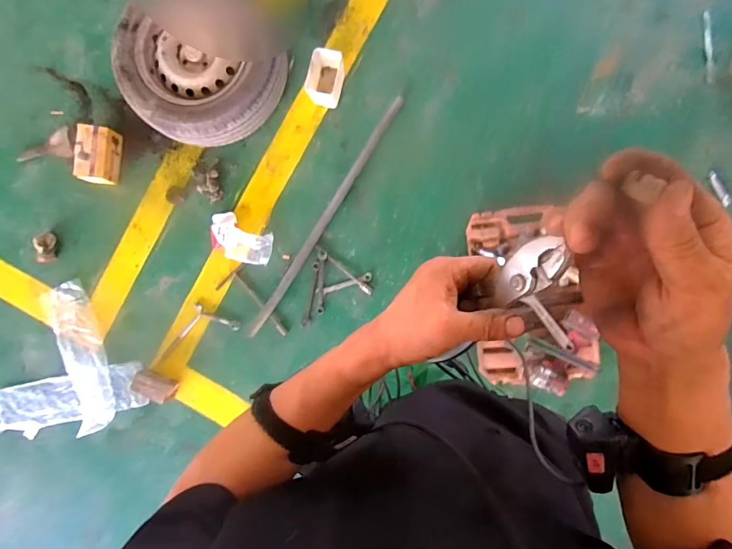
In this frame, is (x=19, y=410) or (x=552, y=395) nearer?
(x=552, y=395)

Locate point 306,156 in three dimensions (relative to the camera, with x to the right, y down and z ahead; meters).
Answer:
(-0.201, -0.404, 1.455)

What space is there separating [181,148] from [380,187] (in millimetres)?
705

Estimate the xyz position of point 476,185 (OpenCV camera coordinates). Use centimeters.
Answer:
(38.3, -30.6, 141.5)

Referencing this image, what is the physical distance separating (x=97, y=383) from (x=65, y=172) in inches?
29.44

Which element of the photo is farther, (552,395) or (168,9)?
(168,9)

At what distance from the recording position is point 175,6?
1414mm

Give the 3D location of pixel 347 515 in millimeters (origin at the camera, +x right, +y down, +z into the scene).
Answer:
(-13, 181, 306)

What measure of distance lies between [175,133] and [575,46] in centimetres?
132.6

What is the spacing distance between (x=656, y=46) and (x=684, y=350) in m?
1.541

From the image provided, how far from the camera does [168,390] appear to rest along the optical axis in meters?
1.382

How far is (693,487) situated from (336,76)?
1.401 meters

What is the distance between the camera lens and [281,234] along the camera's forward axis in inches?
56.55

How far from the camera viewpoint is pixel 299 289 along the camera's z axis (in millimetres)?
1415

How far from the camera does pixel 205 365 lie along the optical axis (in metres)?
1.434

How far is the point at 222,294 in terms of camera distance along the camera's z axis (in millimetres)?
1457

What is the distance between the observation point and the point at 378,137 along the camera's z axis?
1.443 meters

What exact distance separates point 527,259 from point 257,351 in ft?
4.189

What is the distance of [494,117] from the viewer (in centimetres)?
139.6

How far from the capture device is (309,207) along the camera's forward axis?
4.695ft
